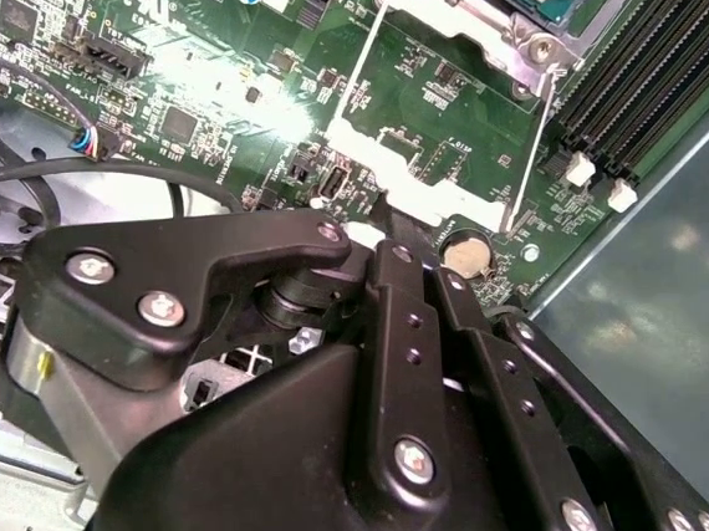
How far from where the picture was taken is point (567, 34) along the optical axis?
0.159 m

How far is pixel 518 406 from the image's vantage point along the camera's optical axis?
0.083 meters

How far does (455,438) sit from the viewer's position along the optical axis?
0.081 meters

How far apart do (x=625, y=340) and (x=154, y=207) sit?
210mm

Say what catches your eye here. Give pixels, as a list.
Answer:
- cpu cover [399, 175]

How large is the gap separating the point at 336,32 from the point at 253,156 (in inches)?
2.12

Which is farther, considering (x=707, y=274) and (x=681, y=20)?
(x=707, y=274)

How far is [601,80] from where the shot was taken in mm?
165

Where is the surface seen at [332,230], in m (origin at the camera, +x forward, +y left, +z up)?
(0.117, 0.005, 0.008)

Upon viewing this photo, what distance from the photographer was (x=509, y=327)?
0.120 m

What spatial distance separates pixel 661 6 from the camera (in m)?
0.154

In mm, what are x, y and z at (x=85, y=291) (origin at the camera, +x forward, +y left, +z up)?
(67, 37, -4)

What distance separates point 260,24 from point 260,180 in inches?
2.21

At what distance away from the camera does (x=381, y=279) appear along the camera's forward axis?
106 millimetres

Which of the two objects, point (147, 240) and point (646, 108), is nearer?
point (147, 240)

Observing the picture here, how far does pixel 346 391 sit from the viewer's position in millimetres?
79

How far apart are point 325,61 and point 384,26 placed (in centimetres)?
2.3

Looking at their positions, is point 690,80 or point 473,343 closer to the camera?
point 473,343
